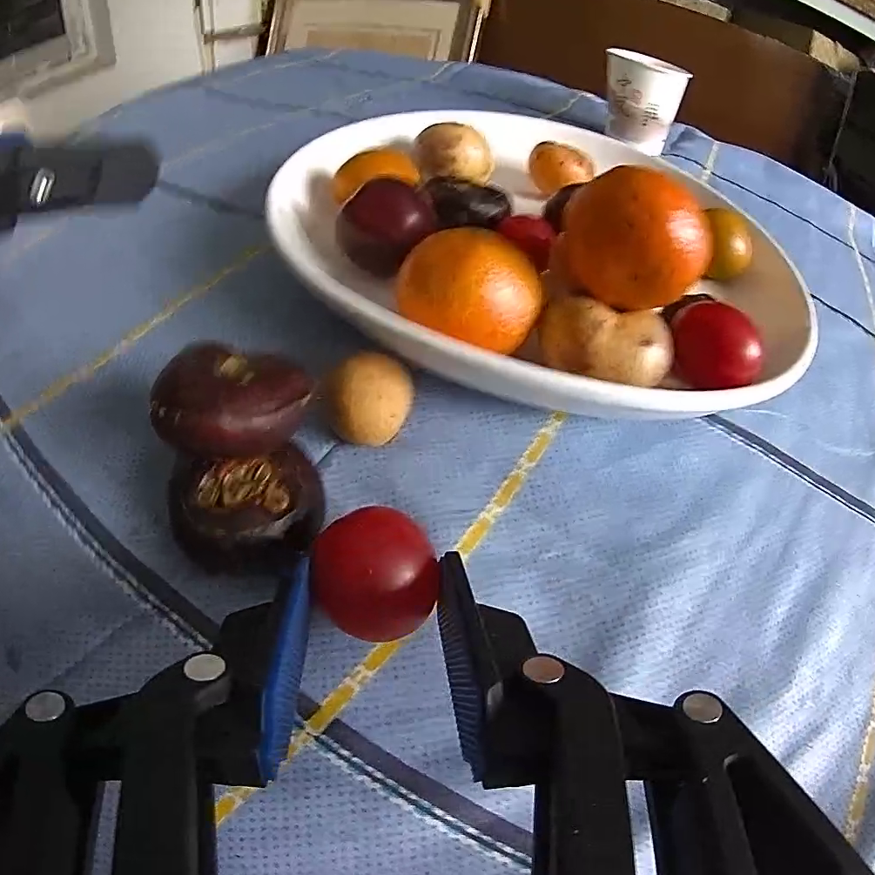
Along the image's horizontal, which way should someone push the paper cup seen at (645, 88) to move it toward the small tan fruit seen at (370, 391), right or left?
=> left
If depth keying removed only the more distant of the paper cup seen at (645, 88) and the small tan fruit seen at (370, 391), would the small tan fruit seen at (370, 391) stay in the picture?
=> yes
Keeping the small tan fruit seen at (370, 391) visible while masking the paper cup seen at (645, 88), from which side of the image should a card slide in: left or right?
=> right
